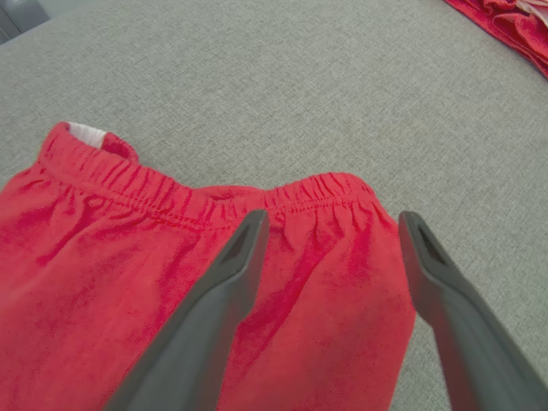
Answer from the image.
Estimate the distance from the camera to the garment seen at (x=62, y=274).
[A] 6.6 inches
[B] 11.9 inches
A
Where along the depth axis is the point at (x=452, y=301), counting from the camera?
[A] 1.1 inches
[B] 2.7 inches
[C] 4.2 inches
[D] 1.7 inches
B
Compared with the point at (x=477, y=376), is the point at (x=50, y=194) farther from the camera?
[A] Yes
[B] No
A
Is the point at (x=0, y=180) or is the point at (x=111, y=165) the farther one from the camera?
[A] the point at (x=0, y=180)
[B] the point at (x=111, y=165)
A
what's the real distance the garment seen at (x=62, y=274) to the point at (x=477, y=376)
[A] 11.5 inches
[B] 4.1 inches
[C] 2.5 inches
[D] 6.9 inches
D
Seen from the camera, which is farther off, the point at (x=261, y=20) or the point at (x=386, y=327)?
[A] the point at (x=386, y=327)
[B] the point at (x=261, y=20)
B
